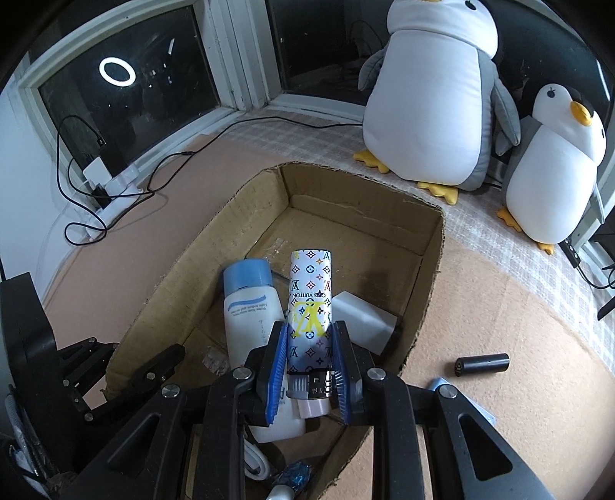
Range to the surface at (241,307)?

17.1 cm

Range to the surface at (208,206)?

29.0 cm

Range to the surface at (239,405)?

6.6 cm

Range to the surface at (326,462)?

12.3 cm

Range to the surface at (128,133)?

32.7 cm

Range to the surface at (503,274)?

19.2 cm

